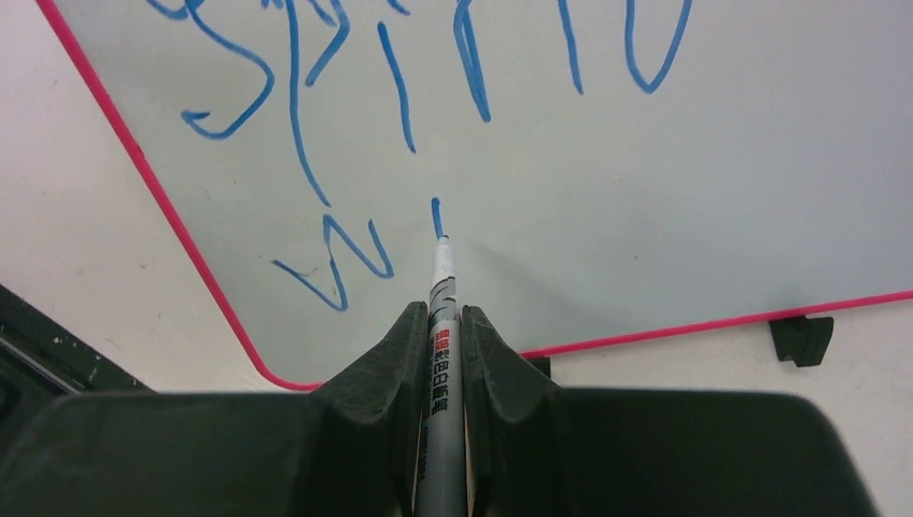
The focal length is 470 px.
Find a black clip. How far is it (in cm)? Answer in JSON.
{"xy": [800, 334], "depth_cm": 24.8}
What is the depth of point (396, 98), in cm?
18.8
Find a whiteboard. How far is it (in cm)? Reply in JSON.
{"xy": [655, 145], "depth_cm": 20.3}
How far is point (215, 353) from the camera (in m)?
0.310
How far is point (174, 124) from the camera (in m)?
0.191
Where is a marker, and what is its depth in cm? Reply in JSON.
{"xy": [441, 446], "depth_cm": 9.1}
